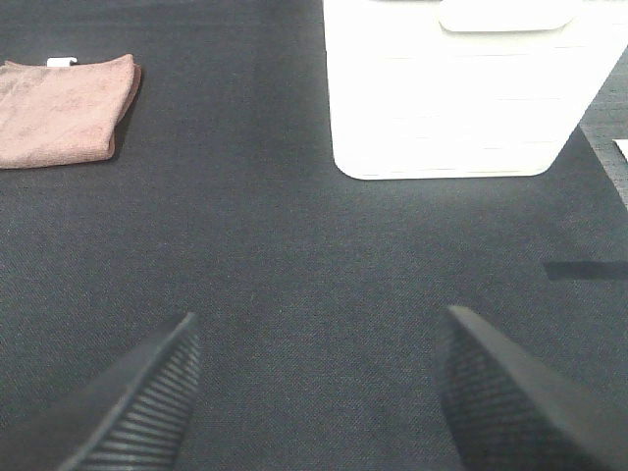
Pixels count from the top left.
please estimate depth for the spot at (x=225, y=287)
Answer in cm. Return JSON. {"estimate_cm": 40.4}
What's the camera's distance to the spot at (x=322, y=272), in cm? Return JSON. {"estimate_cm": 41.2}
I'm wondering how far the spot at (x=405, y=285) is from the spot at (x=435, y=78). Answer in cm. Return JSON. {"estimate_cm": 16.3}
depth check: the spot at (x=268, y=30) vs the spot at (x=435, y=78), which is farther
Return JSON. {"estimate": "spot at (x=268, y=30)"}
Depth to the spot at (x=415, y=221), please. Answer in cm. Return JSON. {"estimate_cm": 44.4}
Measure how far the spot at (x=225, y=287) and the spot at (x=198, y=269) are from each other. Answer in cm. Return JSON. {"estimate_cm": 3.1}
